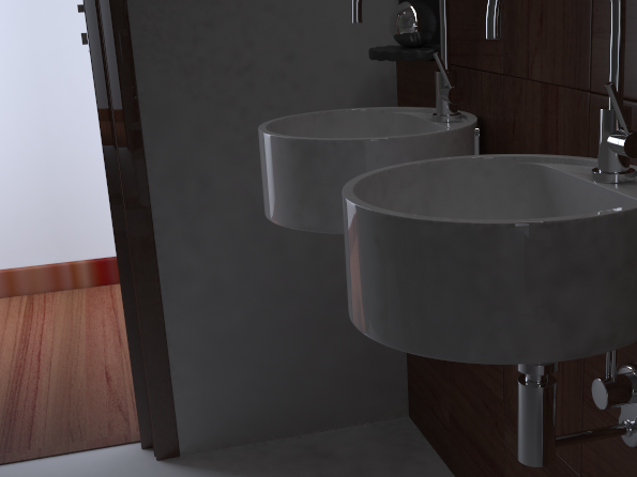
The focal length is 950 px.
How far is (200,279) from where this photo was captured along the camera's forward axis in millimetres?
2297

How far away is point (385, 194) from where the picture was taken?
4.42 feet

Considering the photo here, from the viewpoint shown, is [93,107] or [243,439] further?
[93,107]

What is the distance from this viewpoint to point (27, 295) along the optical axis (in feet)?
12.4

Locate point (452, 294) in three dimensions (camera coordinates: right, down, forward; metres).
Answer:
(0.15, 0.06, 1.06)

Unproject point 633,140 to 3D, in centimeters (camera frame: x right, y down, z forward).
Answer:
(40, -12, 118)

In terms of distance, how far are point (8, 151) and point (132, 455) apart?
65.4 inches

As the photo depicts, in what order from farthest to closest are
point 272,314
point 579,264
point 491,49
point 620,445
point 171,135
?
point 272,314, point 171,135, point 491,49, point 620,445, point 579,264

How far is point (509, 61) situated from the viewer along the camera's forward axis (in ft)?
5.40

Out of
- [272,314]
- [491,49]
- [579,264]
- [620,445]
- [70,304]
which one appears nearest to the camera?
[579,264]

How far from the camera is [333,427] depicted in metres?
2.47

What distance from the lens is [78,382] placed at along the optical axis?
2.89m

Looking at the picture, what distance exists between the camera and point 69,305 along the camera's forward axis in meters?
3.62

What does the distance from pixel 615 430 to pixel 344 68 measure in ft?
3.92

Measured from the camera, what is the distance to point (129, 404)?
2711 millimetres

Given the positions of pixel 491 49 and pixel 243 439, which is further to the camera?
pixel 243 439

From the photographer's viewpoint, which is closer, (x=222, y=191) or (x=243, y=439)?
(x=222, y=191)

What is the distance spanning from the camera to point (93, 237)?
12.5ft

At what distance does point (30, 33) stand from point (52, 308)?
1010 mm

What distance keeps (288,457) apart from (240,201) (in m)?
0.64

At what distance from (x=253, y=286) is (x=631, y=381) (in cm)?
118

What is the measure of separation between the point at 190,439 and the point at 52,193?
1653mm

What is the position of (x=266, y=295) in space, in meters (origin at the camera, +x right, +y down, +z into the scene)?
(-0.13, 0.14, 2.34)
